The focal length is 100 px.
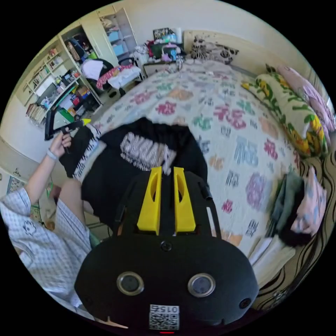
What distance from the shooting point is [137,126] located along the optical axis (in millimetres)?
522

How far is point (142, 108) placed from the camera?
595 mm

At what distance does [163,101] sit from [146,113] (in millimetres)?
150

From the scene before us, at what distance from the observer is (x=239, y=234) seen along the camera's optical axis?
28.2 centimetres

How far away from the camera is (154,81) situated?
771 millimetres

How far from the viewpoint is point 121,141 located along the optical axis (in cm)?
50.6

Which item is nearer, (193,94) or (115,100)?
(193,94)

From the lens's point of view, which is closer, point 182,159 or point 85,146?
point 182,159

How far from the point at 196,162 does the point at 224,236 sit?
320 mm

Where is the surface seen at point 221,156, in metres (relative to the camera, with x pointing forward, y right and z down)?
(0.400, 0.236, -0.060)

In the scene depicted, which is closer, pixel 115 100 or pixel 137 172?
pixel 137 172

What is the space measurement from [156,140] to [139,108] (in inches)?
13.55

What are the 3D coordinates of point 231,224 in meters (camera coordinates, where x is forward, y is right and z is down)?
(0.303, 0.248, 0.213)

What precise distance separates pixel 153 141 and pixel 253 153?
519mm

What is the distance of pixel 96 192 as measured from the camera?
1.414 ft

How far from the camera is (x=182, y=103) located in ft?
1.828

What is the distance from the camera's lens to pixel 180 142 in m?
0.443
